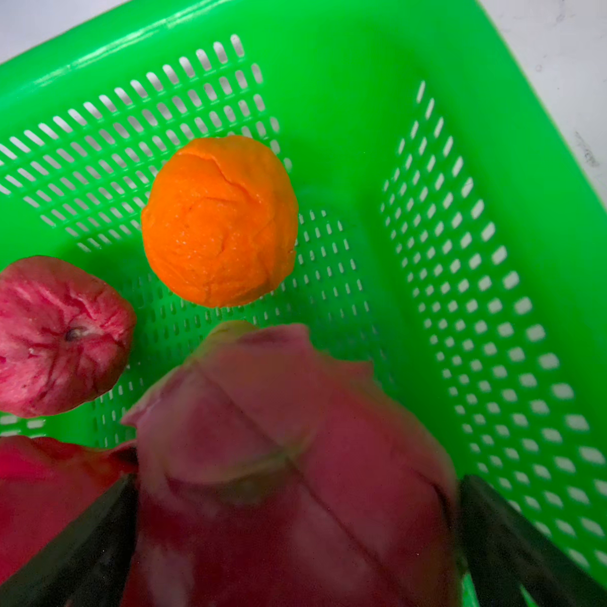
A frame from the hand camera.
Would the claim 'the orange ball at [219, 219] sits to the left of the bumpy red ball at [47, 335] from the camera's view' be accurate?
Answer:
No
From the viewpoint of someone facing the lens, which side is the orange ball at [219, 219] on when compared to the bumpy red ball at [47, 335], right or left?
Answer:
Left
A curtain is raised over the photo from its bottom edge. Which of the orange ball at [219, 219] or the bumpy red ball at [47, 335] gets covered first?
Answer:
The bumpy red ball
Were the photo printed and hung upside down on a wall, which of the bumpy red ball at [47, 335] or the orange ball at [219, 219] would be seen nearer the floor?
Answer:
The orange ball
